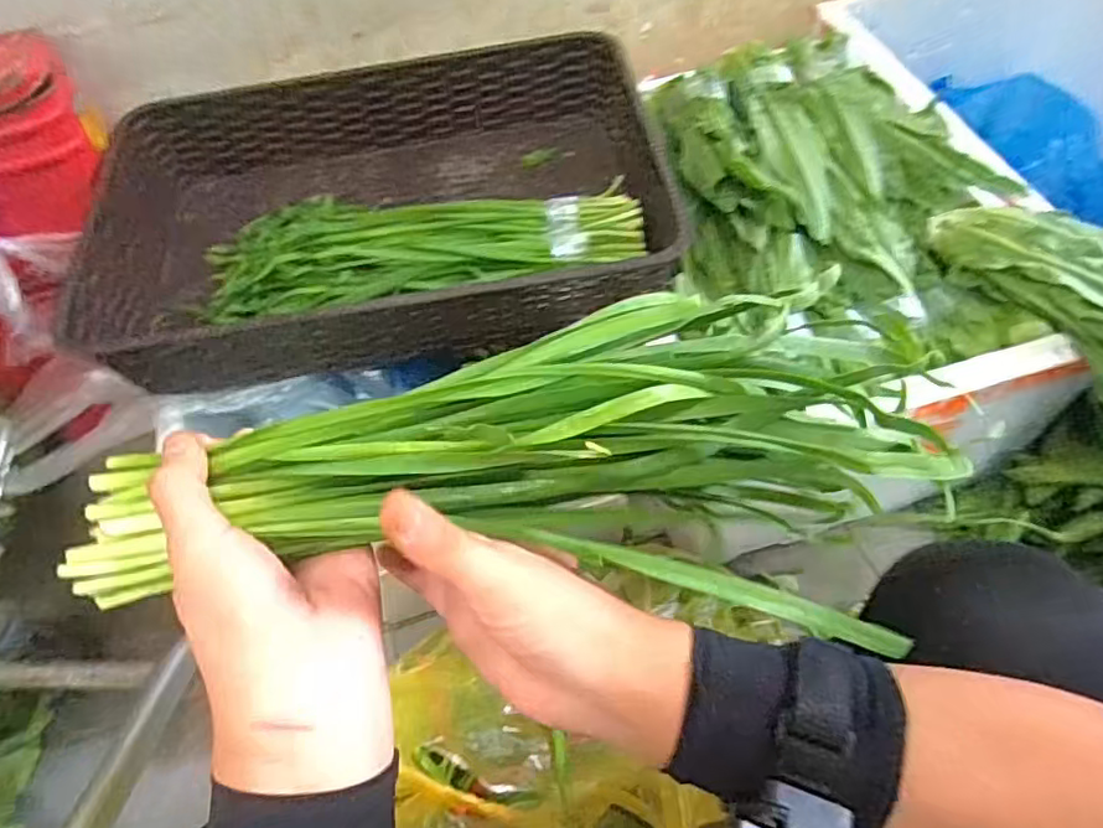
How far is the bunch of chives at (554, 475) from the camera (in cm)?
30.6
